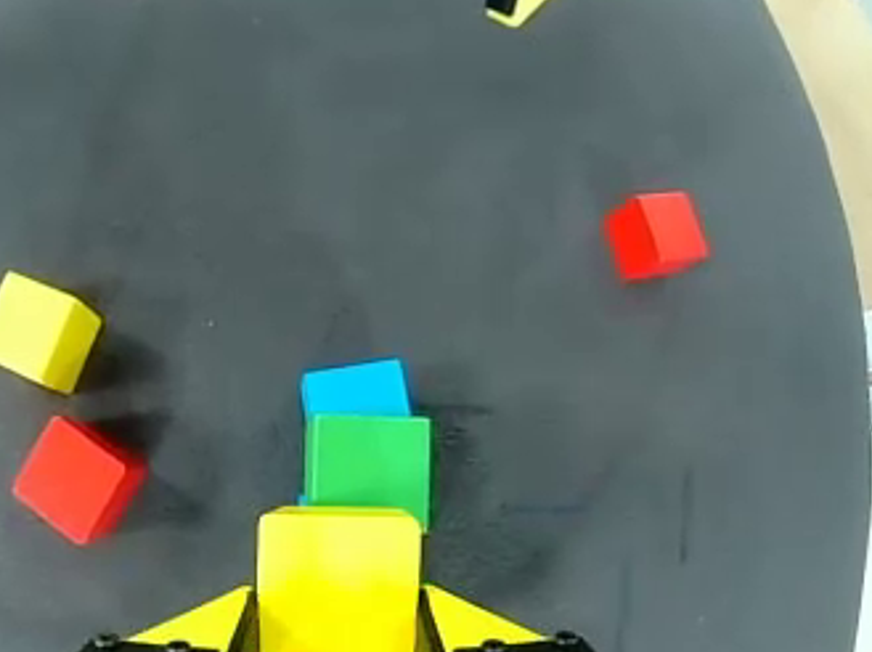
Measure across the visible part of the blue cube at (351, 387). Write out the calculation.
Real size ≈ 3.2 cm
Opposite edges: (300, 389), (406, 386)
Size in the image = √((406 − 300)² + (389 − 386)²) = 106 px
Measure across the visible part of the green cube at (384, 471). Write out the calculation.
Real size ≈ 3.1 cm
Opposite edges: (305, 468), (427, 473)
Size in the image = √((427 − 305)² + (473 − 468)²) = 122 px
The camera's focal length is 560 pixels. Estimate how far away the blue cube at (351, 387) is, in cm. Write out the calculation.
Depth = focal length × real size / size in the image = 560 × 3.2 / 106 = 16.9 cm
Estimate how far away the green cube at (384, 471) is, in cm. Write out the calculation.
Depth = focal length × real size / size in the image = 560 × 3.1 / 122 = 14.2 cm
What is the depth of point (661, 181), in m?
0.237
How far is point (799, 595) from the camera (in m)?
0.218
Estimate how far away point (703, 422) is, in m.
0.221
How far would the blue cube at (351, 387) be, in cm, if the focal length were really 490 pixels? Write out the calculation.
Depth = focal length × real size / size in the image = 490 × 3.2 / 106 = 14.8 cm
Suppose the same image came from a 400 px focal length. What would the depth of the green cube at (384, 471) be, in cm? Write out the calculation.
Depth = focal length × real size / size in the image = 400 × 3.1 / 122 = 10.2 cm
